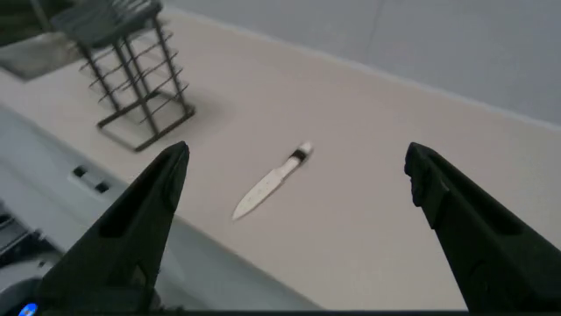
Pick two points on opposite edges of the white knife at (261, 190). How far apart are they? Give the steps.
Real size: about 17.9 cm
Endpoints: (232, 217), (311, 145)
Apparent size = sqrt((311 - 232)^2 + (217 - 145)^2) = 107 px
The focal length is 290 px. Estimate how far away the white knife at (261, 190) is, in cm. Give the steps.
Distance = focal length * real size / apparent size = 290 * 17.9 / 107 = 48.5 cm
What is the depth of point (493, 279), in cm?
7.2
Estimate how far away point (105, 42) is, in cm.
35.9
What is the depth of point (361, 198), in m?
0.431
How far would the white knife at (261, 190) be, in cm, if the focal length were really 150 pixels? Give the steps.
Distance = focal length * real size / apparent size = 150 * 17.9 / 107 = 25.1 cm
